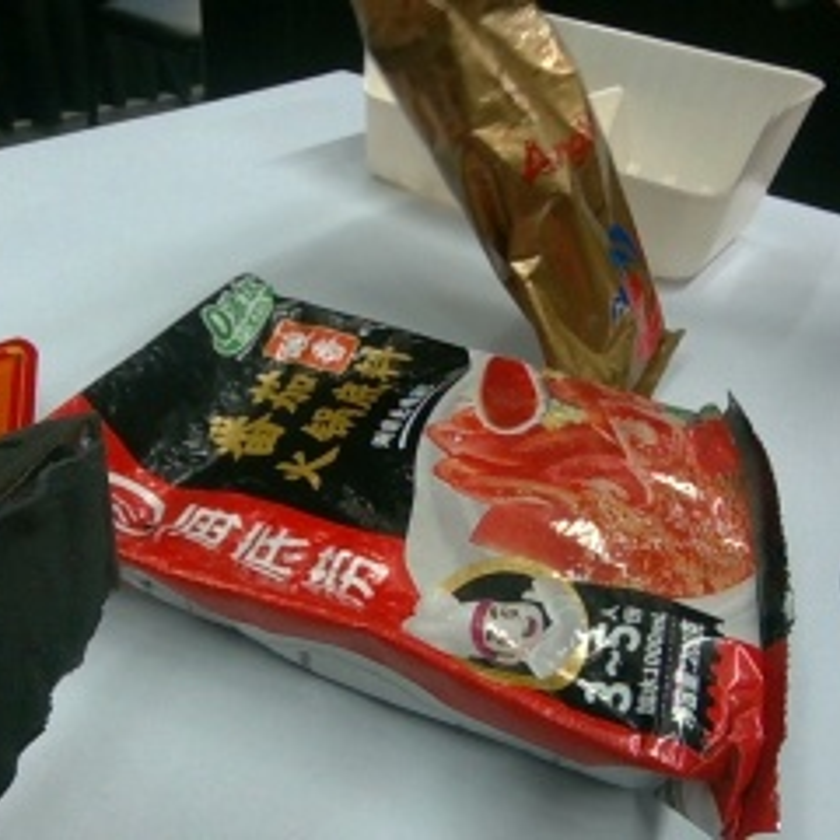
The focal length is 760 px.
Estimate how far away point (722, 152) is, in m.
0.457
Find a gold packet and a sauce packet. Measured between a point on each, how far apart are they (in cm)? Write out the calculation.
Gold packet: at (474, 61), depth ≈ 25.4 cm
Sauce packet: at (474, 530), depth ≈ 19.6 cm
Difference across the image ≈ 14.9 cm
Depth difference = 25.4 − 19.6 = 5.8 cm
Distance = √(difference across the image² + depth difference²) = √(14.9² + 5.8²) = 16.0 cm
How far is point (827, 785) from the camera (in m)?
0.181
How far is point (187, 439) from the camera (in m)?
0.236
